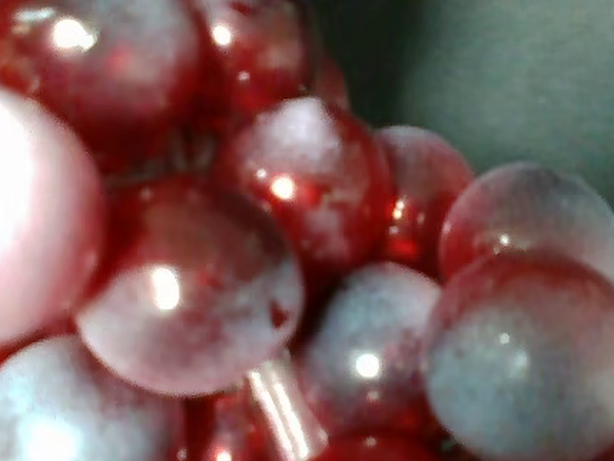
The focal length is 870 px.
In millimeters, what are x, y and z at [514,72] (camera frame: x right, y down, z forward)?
(40, -30, 167)

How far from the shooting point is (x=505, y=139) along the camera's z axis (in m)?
0.17

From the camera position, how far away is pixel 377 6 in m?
0.16

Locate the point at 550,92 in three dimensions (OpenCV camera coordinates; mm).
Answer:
(47, -27, 169)

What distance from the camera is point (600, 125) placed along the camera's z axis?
0.17 m

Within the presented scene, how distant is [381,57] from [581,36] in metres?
0.04

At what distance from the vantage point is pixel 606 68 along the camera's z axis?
0.551 feet

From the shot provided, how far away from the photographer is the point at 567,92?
0.17 metres

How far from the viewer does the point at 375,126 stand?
16.9cm

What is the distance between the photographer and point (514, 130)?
0.17 metres

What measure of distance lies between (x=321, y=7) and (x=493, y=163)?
1.77 inches

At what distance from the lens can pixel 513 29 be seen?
165 millimetres

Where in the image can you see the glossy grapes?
[369,345]
